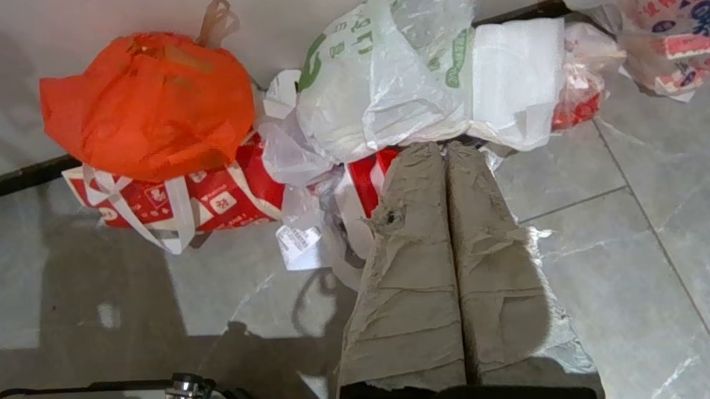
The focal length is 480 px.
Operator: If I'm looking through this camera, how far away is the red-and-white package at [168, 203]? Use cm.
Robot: 68.0
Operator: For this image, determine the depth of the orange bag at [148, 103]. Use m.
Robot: 0.599
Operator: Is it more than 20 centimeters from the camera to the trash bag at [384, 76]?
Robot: Yes.
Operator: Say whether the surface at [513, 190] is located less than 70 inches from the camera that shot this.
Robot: Yes.
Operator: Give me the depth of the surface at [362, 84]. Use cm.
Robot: 61.6
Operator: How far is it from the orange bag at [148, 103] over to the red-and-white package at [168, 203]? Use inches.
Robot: 5.7
